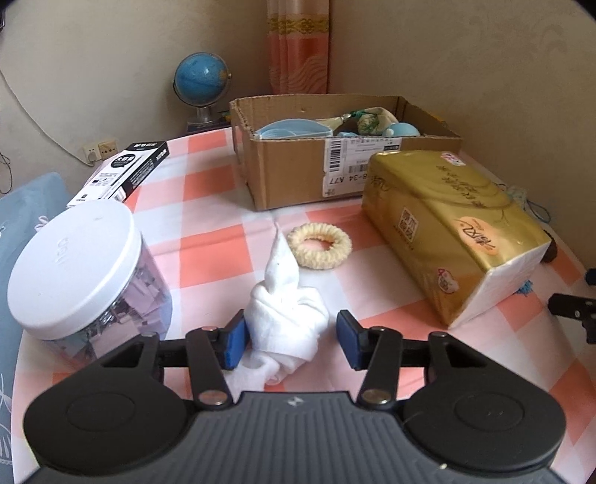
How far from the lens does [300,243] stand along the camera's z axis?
20.0 centimetres

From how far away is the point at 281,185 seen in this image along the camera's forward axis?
22.7 cm

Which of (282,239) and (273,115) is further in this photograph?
(273,115)

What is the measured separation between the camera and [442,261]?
0.152 metres

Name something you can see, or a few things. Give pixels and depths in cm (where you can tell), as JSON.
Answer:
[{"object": "white cloth", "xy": [285, 317], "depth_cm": 12.8}, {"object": "cream hair ring", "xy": [319, 246]}, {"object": "checked tablecloth", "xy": [209, 268], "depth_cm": 20.0}, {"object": "cardboard box", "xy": [294, 179], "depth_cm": 22.6}]

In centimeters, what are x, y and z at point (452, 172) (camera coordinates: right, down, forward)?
(12.2, -6.0, 18.6)

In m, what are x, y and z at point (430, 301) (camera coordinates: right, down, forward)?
(0.092, 0.035, 0.170)

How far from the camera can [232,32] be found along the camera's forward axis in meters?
0.852

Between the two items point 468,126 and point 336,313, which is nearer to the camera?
point 336,313

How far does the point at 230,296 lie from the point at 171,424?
13.6 cm

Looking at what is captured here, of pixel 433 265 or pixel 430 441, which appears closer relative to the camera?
pixel 430 441

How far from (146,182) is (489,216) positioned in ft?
1.135

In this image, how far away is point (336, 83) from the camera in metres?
0.723

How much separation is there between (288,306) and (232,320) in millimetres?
28

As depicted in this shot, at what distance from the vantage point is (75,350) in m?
0.106

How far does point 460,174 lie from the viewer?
0.185m

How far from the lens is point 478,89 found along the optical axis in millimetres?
300

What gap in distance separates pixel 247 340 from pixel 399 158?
170 millimetres
